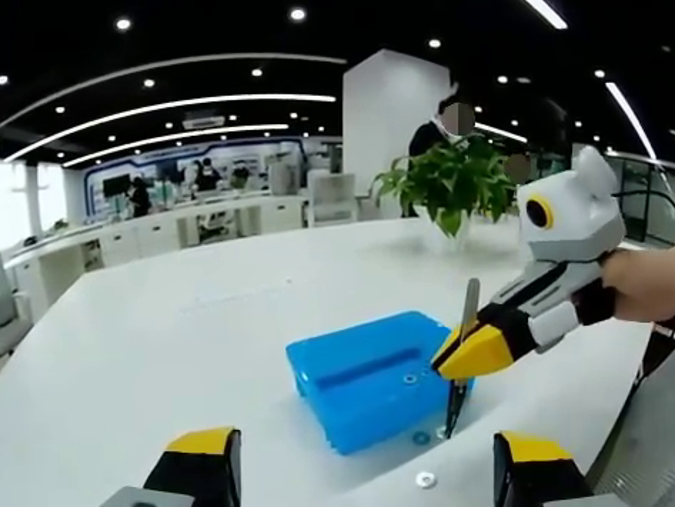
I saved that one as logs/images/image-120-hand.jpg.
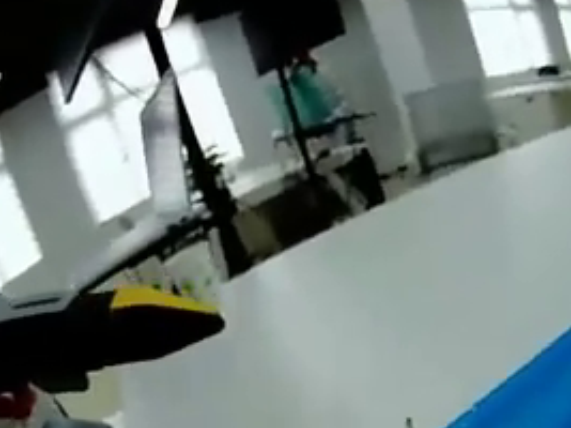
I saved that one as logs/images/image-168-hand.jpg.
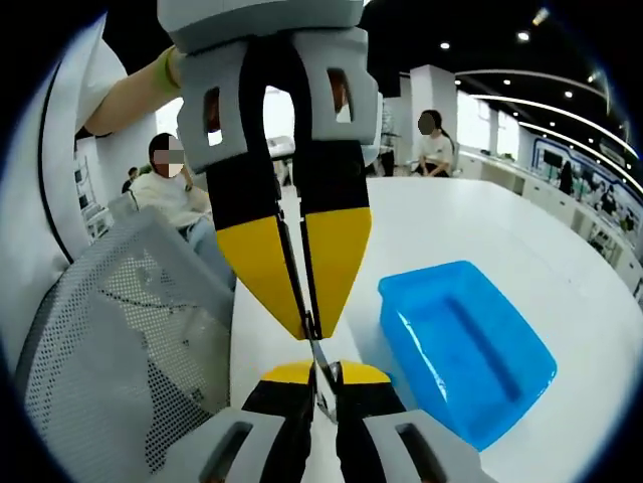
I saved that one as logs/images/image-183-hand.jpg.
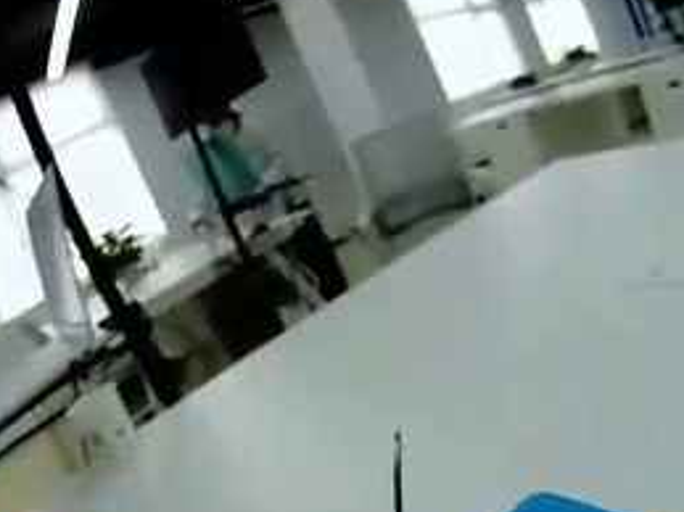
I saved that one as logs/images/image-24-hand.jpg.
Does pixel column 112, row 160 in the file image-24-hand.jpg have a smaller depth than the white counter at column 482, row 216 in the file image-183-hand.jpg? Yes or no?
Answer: no
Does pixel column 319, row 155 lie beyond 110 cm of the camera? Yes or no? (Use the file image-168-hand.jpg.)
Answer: yes
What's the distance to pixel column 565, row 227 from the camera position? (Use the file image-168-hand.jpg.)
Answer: about 41.6 cm
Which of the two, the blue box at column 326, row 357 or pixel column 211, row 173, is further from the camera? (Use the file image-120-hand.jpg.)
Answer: pixel column 211, row 173
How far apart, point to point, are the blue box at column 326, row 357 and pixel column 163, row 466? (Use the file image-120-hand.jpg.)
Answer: about 24.9 cm
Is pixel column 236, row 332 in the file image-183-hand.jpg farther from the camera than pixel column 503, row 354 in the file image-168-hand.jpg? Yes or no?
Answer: no
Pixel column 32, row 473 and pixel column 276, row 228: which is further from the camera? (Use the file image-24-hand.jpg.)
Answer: pixel column 32, row 473
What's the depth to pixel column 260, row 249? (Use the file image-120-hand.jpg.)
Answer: about 92.7 cm
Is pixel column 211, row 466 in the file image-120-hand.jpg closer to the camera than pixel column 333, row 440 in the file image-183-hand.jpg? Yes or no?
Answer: yes
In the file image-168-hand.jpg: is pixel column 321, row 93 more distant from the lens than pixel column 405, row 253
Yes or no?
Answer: yes
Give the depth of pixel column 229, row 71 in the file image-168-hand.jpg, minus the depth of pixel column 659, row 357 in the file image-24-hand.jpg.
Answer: 404.6 cm
